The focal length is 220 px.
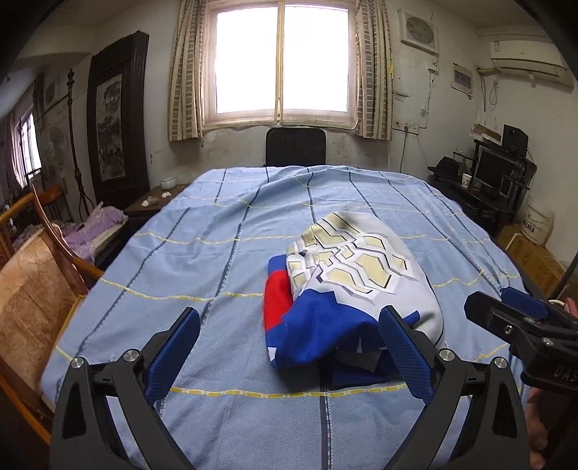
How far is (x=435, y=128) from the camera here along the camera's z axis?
1.332 metres

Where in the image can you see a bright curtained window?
[282,62]

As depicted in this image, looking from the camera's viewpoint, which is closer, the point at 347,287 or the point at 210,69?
the point at 347,287

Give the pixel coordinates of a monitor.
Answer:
(495, 174)

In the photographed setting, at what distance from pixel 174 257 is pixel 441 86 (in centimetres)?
209.1

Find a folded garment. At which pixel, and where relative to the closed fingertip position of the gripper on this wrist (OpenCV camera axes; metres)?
(347, 289), offset (0.052, 0.005, 0.066)

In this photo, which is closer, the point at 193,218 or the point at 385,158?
the point at 193,218

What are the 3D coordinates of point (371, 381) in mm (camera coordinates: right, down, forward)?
(86, 142, 192)

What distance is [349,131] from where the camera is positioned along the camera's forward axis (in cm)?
142.9

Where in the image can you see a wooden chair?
(33, 275)

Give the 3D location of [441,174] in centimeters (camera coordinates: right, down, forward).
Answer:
(113.6, -53.7, 132.8)

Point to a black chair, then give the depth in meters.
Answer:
(295, 146), 1.453 meters

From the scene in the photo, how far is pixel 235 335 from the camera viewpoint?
9.68 inches

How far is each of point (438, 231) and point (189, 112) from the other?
5.004 ft

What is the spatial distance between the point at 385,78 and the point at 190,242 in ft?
5.034

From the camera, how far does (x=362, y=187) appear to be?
71.1 centimetres

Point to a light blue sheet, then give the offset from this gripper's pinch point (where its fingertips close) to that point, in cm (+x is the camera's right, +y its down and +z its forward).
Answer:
(202, 275), offset (-14.0, 1.2, 20.6)

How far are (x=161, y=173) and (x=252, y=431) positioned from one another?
6.232 ft

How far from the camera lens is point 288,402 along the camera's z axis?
0.177 metres

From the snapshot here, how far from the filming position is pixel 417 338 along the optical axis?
0.263ft

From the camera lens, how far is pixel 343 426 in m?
0.152

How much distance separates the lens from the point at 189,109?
117.1 centimetres

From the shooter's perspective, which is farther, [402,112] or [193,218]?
[402,112]
